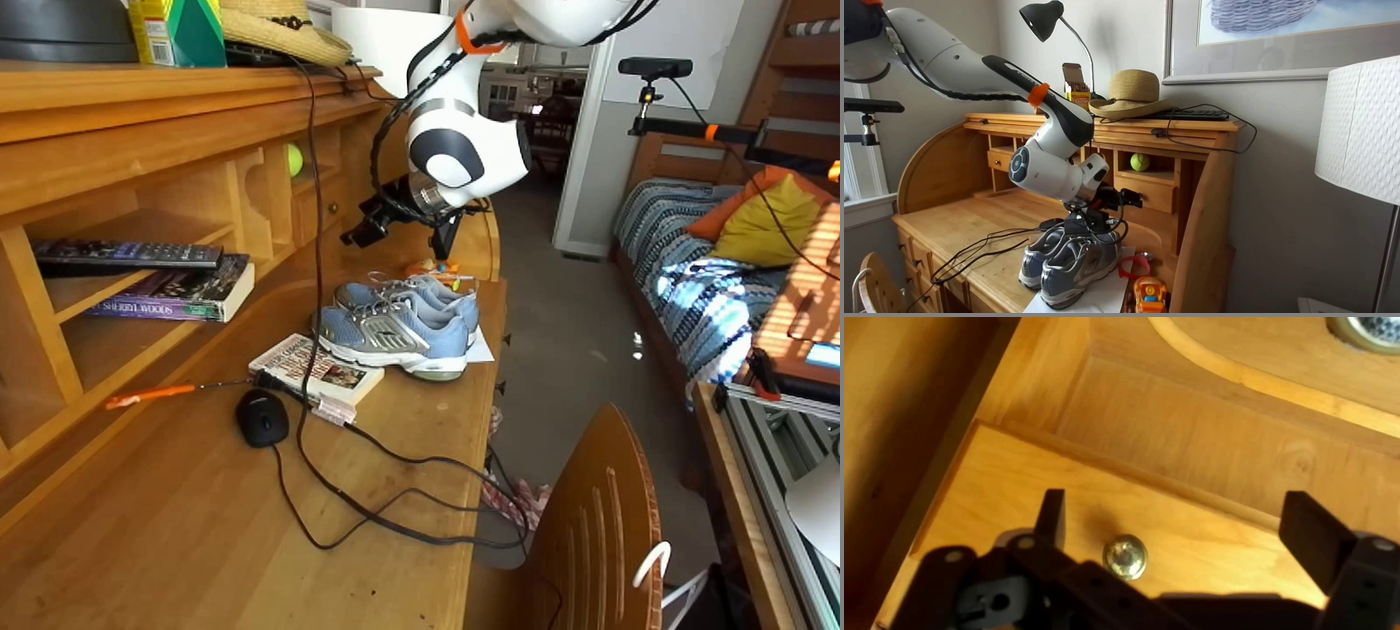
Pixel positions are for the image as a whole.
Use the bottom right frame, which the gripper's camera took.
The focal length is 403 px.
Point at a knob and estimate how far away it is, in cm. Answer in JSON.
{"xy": [1125, 557], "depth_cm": 18.8}
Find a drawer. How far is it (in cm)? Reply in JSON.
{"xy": [1159, 520], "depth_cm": 20.8}
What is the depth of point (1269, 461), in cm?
37.7
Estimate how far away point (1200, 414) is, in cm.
39.1
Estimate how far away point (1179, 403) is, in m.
0.395
